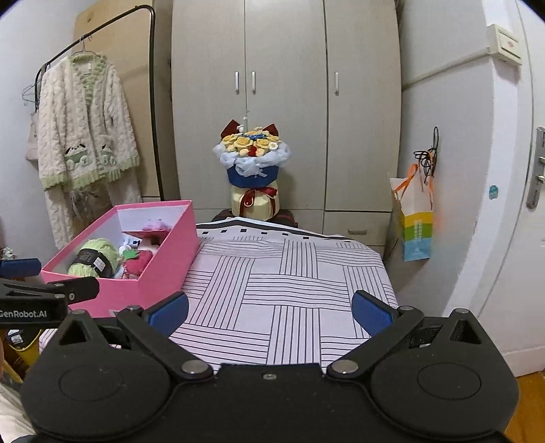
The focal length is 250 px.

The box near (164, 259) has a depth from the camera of 361 millimeters.
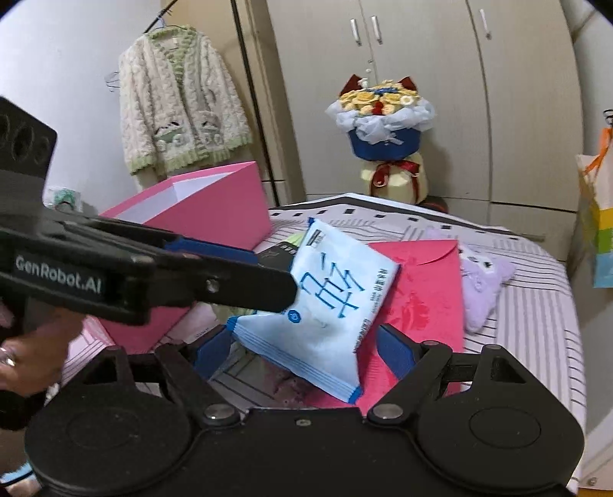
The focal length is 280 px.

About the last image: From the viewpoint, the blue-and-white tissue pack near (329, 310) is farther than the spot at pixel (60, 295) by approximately 102 millimeters.
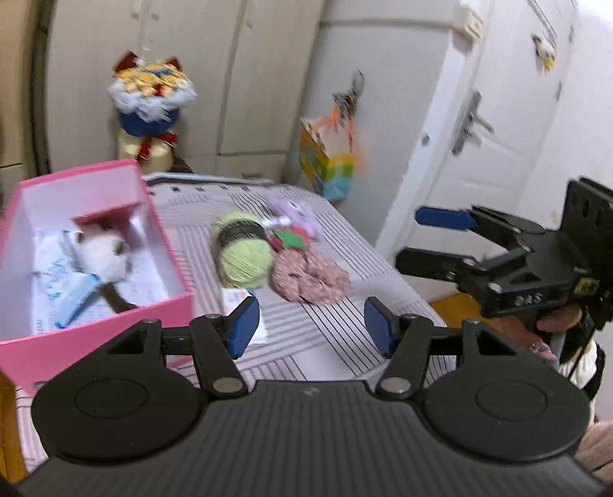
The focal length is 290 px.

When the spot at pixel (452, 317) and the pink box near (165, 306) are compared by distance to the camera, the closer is the pink box near (165, 306).
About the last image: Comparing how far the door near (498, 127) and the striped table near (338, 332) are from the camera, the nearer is the striped table.
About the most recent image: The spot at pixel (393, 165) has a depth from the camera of 824 millimeters.
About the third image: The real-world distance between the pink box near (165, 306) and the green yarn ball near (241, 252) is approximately 158 millimeters.
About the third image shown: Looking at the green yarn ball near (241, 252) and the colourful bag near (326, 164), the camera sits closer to the green yarn ball.
